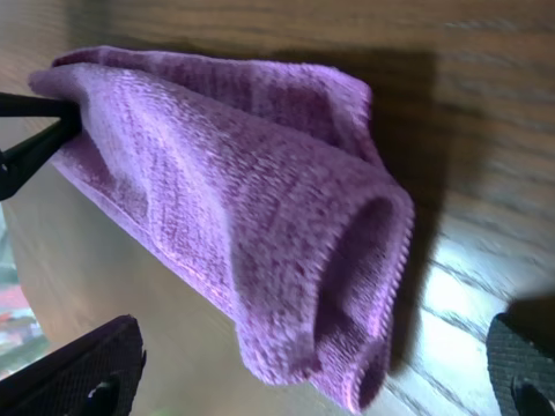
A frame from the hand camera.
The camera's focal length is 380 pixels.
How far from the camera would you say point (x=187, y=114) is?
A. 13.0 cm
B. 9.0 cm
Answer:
A
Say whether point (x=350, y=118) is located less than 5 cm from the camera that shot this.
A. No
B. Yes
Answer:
A
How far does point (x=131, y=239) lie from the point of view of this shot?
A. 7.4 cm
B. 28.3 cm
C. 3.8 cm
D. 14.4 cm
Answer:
B
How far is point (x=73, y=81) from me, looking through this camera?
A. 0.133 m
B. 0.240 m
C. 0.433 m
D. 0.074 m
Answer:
B
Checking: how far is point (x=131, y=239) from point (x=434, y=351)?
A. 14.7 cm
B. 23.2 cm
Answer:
B
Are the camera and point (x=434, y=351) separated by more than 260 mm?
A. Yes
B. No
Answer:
B
